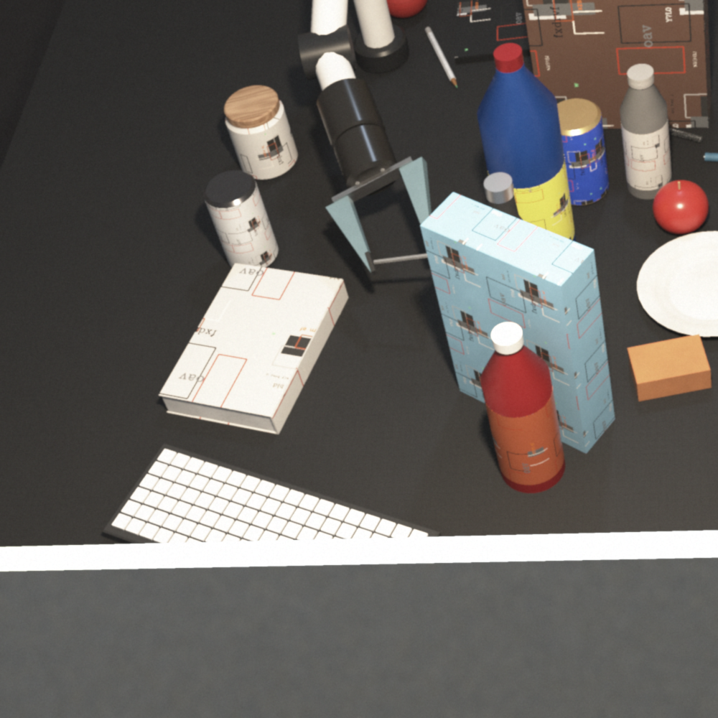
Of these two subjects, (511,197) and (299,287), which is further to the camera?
(299,287)

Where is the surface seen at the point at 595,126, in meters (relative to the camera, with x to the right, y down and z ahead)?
(0.279, -0.274, 1.781)

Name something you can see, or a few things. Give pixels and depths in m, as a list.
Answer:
- bolt (684, 134): 1.898 m

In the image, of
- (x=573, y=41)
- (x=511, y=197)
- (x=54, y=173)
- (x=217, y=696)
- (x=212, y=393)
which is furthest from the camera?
(x=54, y=173)

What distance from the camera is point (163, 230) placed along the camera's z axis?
1996mm

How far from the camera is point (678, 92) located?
1.88 meters

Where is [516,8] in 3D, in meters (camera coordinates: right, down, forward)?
(0.223, -0.495, 2.136)

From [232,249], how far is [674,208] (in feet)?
1.77

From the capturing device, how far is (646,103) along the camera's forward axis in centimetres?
174.9

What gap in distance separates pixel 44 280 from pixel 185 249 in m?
0.19

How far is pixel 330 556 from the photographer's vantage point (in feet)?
3.36

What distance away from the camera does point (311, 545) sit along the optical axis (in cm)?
103.5

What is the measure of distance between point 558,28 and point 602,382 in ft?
1.65

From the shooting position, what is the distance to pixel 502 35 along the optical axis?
2.10 m

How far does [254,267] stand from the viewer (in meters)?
1.87

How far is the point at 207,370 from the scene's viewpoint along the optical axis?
1767 mm

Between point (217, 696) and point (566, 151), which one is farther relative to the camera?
point (566, 151)

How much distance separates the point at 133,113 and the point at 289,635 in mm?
1243
